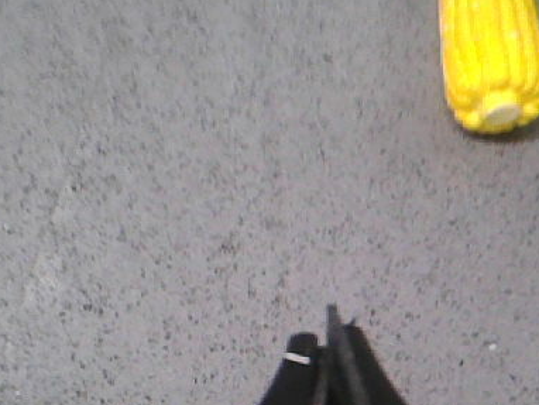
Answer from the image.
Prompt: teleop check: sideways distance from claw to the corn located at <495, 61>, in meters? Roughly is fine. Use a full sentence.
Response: The lateral move that lines the hand up with the corn located at <495, 61> is 0.08 meters right.

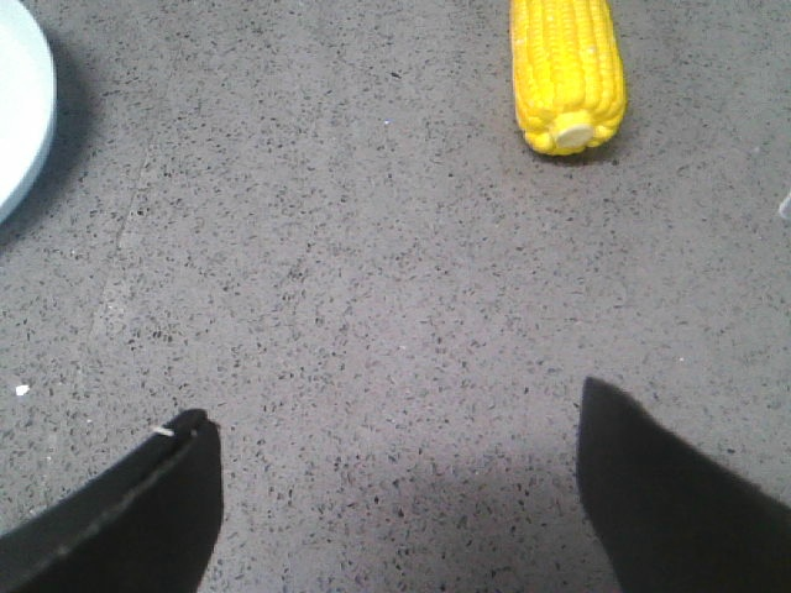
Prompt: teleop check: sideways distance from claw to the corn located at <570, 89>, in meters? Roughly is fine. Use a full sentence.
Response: The lateral move that lines the hand up with the corn located at <570, 89> is 0.08 meters right.

